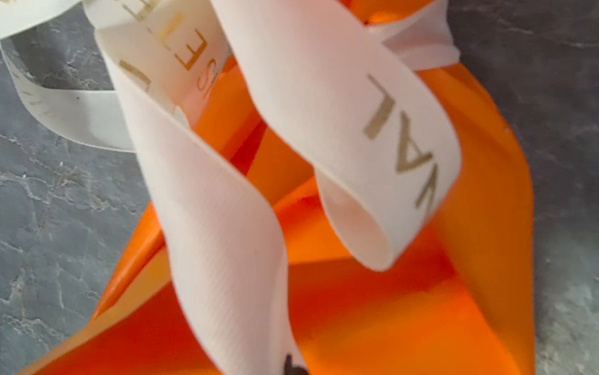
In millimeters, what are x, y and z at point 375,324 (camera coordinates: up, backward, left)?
(-29, -121, -18)

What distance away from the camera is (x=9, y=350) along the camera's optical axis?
0.978ft

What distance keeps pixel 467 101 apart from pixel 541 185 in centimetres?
3.9

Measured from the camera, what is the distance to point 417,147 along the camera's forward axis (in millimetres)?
80

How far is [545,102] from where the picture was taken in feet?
0.427

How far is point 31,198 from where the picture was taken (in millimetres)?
254

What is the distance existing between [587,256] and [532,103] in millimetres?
40

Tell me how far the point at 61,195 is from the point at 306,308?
0.560ft

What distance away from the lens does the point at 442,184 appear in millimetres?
83

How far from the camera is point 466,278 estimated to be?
11.3 cm

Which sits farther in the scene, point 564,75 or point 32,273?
point 32,273

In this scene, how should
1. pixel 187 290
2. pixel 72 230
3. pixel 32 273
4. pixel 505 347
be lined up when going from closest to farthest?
1. pixel 187 290
2. pixel 505 347
3. pixel 72 230
4. pixel 32 273

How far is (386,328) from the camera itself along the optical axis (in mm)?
122

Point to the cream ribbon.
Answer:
[327,59]

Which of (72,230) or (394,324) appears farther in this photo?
(72,230)

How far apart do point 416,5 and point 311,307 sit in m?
0.070

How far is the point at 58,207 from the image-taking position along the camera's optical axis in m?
0.245

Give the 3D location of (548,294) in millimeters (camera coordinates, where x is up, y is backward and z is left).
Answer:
(-26, -143, -68)
